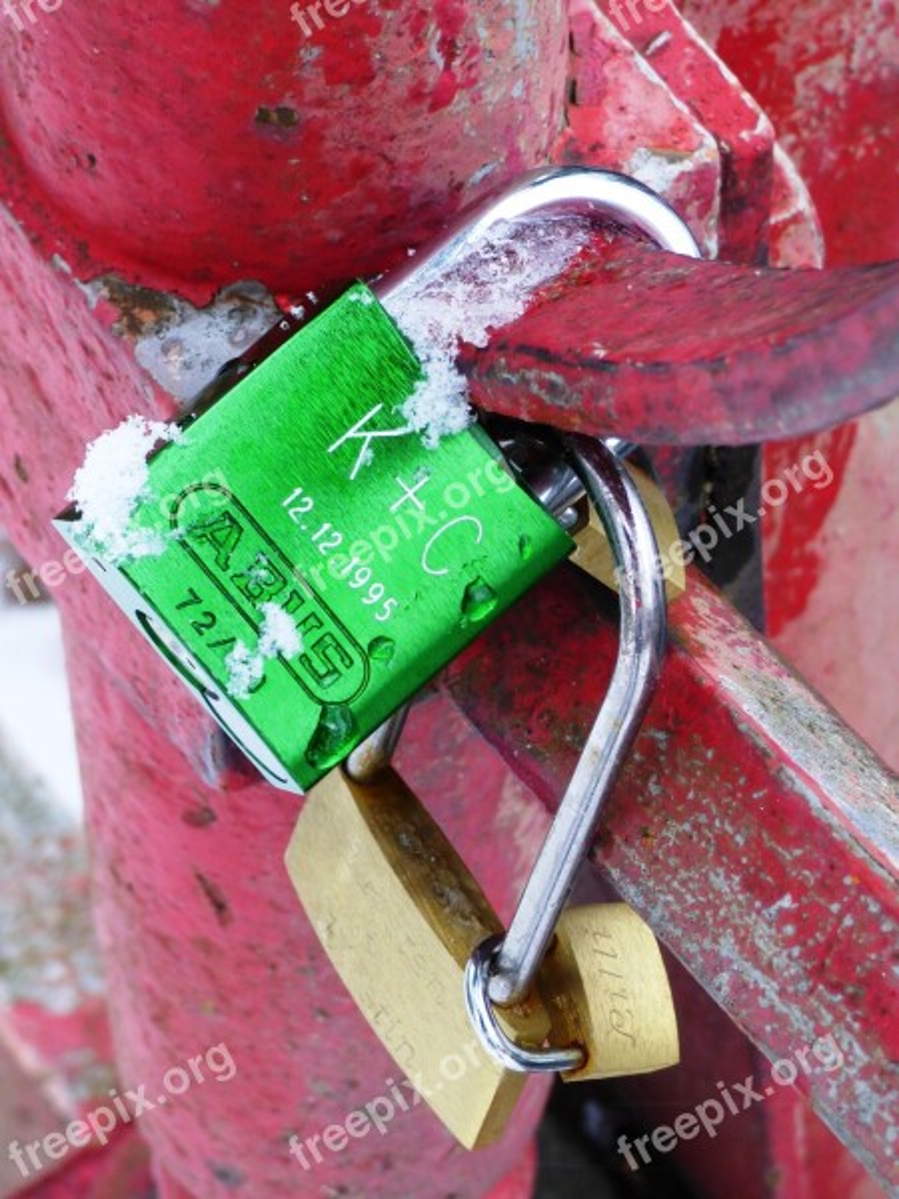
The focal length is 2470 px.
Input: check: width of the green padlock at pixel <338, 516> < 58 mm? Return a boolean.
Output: true
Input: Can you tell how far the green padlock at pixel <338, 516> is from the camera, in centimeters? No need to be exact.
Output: 24 cm
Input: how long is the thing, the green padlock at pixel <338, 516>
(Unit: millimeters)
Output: 63 mm
